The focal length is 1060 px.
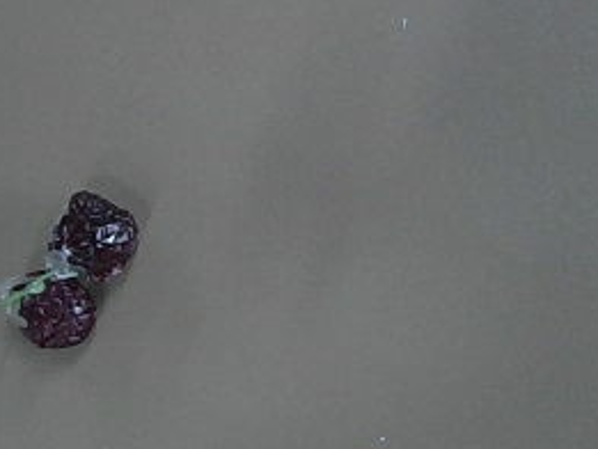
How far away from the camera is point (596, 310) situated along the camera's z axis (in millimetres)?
306

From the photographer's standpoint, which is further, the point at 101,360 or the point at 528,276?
the point at 101,360

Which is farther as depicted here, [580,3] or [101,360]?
[101,360]

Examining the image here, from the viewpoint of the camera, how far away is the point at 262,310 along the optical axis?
32.5cm

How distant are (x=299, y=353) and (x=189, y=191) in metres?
0.061

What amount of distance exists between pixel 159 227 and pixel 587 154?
0.432 feet

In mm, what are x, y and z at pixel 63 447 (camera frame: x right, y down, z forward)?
(-75, 71, 334)

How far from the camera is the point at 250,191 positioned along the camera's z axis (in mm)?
328

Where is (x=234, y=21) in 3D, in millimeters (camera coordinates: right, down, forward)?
(-20, -64, 333)

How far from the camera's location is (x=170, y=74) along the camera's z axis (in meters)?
0.336

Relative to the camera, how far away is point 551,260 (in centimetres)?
31.0

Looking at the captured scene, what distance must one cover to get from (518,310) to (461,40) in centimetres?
8.2

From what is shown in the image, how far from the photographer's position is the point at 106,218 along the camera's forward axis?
31.8 cm

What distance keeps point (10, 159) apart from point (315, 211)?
10.3cm

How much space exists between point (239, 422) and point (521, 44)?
5.59 inches

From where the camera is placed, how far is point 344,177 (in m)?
0.323

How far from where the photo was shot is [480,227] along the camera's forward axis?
314mm

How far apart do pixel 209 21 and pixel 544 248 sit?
12.5 centimetres

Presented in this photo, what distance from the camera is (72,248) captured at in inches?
12.51

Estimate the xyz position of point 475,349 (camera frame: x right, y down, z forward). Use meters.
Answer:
(0.052, 0.037, 0.312)
